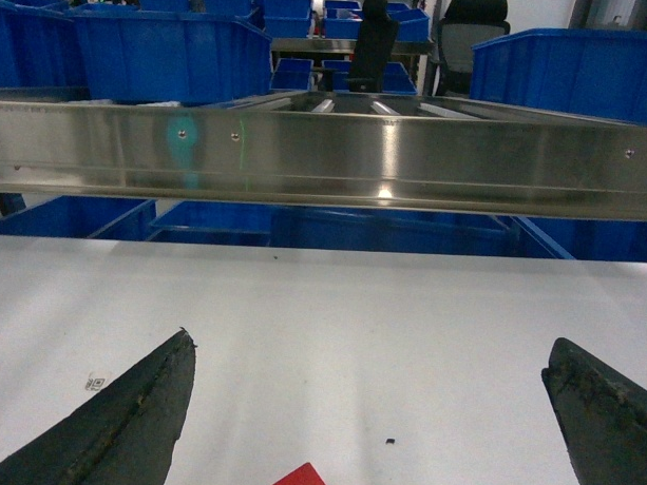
> Estimate the camera's range to the spot at pixel (x=583, y=191).
approx. 45.1 cm
> Could you estimate how far the spot at pixel (x=229, y=405) is from the camera?
approx. 33.1 cm
> Has the white tabletop located at (x=410, y=340) got more than 90 cm of space between it and the camera? Answer yes or no.
no
> What depth would a depth sensor at the camera report for the spot at pixel (x=44, y=360)?
approx. 37.1 cm
> How far is the spot at pixel (x=221, y=362) from where the picture was taken?
approx. 37.1 cm
> Would you say the spot at pixel (x=501, y=324) sits under 70 cm away from the camera? Answer yes or no.
yes
> Report the depth value at the spot at pixel (x=302, y=200).
approx. 47.1 cm
